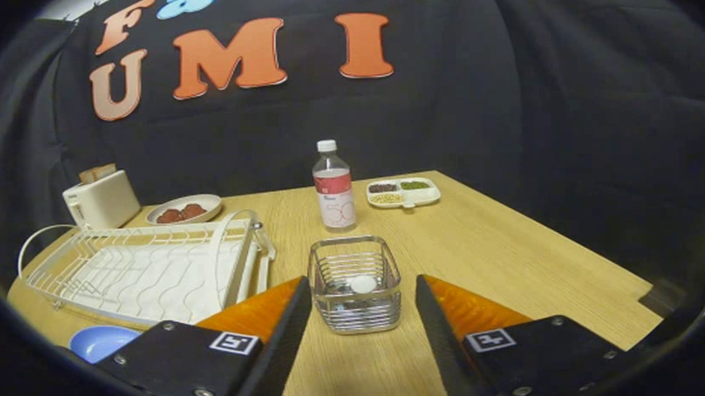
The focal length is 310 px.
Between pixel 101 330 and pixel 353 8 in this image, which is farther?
pixel 353 8

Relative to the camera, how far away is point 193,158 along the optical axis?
66.1 centimetres

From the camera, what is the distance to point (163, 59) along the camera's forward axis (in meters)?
0.585

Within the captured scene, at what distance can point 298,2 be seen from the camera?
0.605 meters

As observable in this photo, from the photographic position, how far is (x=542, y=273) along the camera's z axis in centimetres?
30.0

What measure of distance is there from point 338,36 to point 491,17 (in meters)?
0.441

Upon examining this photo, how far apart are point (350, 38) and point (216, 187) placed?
47.4cm

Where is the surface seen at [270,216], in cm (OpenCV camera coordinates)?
(-14.8, 3.2, 55.4)

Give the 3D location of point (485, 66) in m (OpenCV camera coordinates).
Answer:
(0.352, -0.360, 0.697)

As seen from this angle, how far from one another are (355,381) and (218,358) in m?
0.159

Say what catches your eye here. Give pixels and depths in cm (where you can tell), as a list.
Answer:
- white dish rack [143,272]: 34.5 cm
- wire basket [355,285]
- blue plate [102,341]: 19.9 cm
- bottle [333,187]: 45.1 cm

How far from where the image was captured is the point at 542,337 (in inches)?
2.89

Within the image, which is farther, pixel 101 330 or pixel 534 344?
pixel 101 330

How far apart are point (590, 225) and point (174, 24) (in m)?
1.186

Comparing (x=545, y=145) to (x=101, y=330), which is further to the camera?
(x=545, y=145)

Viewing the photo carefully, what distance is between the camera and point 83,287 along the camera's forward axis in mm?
286

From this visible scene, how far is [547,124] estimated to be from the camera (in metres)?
0.669

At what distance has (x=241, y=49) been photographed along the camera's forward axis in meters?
0.614
